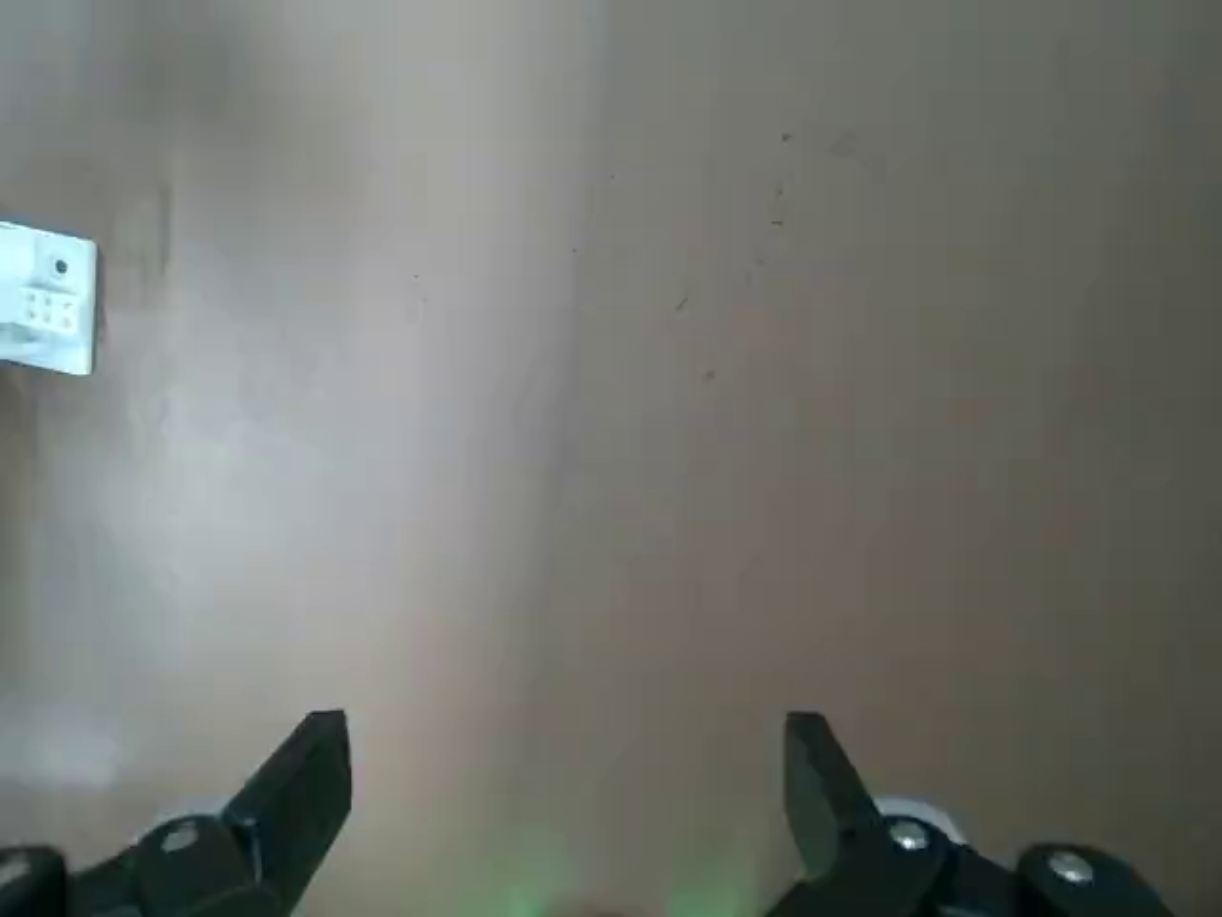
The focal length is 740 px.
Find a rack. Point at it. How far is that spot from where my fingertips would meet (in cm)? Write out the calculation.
Where the fingertips would meet: pixel (573, 721), depth ~ 15.6 cm
Rack: pixel (48, 295), depth ~ 53.3 cm
Forward = object depth - fingertip depth = 53.3 - 15.6 = 37.7 cm
Right of the fingertips ~ -40.2 cm
Down from the fingertips ~ -17.6 cm
Distance = sqrt(forward**2 + right**2 + down**2) = sqrt(37.7**2 + (-40.2)**2 + (-17.6)**2) = 57.9 cm
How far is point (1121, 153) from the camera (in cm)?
50.7
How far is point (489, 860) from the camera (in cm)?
65.5
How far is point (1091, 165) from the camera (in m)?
0.509
